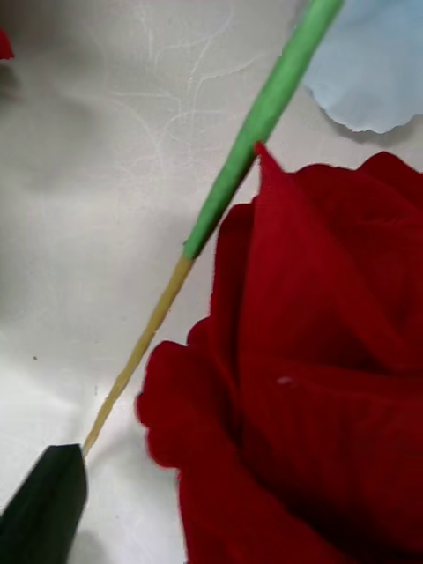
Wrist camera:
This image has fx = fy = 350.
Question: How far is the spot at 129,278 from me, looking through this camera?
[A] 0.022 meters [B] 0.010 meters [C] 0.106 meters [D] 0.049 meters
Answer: C

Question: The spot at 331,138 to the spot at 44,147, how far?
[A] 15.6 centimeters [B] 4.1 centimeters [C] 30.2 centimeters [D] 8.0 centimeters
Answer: D

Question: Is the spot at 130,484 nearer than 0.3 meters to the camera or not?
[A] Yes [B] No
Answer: A

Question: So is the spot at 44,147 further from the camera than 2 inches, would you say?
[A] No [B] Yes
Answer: B

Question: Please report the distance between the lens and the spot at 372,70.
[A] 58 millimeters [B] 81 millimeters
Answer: B

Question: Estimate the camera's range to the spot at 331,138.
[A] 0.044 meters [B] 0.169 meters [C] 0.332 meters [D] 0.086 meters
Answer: D

